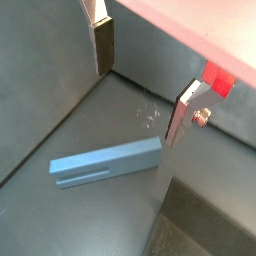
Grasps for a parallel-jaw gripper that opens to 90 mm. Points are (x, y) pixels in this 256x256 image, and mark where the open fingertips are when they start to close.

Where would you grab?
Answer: [[117, 145], [125, 190]]

